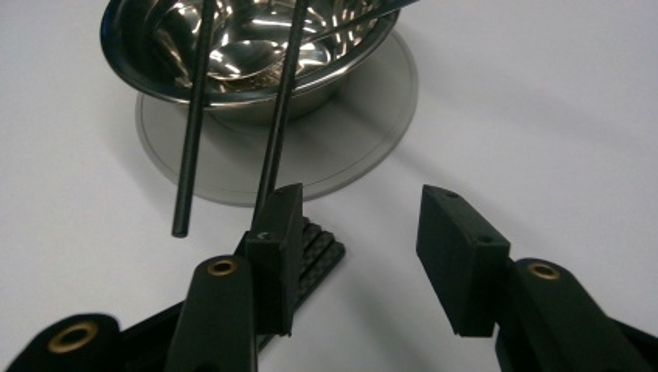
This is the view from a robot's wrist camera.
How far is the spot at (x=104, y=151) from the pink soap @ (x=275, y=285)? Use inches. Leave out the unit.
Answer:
Can't see any pink soap.
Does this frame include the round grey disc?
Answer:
Yes.
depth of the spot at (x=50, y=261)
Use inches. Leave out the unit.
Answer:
6.0
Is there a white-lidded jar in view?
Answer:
No.
